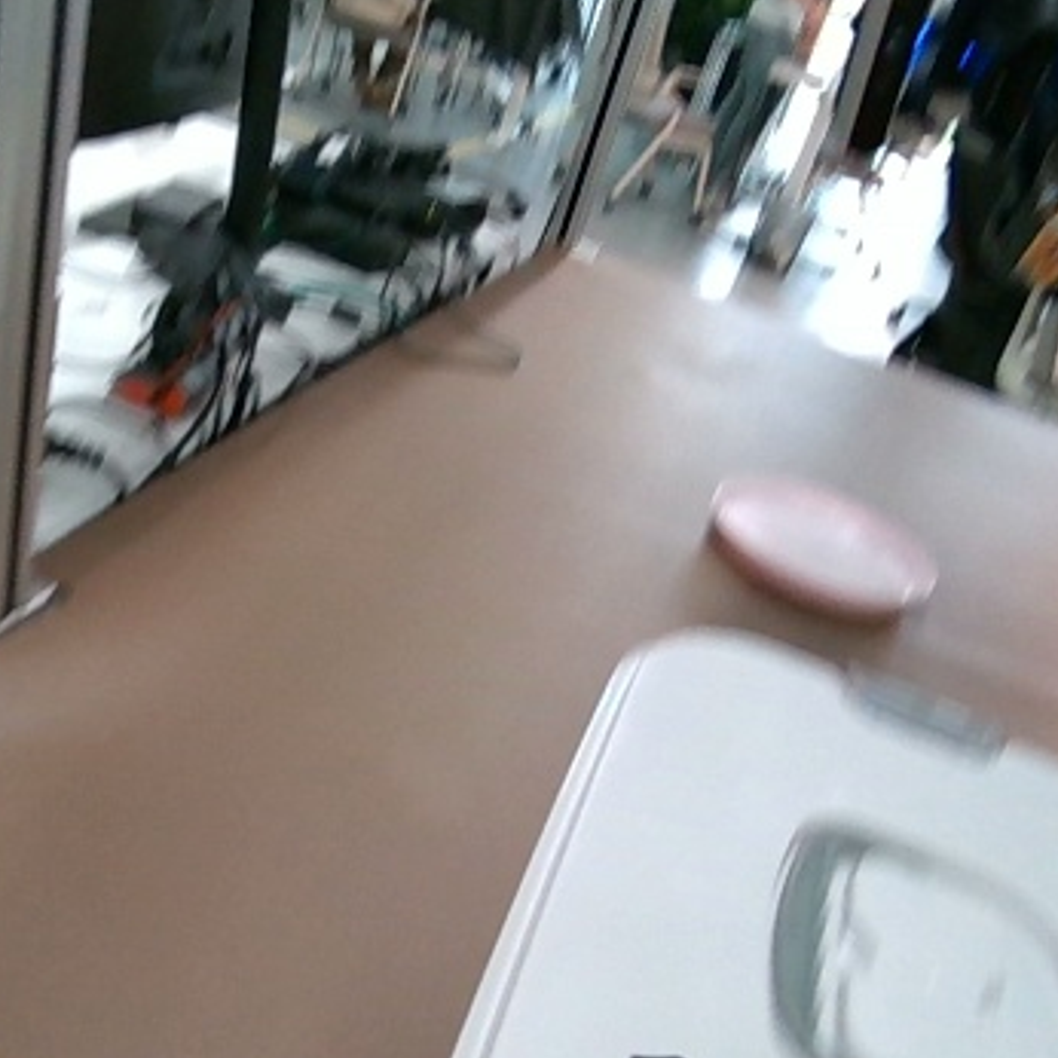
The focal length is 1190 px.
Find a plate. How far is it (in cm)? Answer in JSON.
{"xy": [799, 536], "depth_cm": 94.9}
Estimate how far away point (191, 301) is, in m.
0.985
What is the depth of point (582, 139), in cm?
151.3
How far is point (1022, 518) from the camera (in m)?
1.178
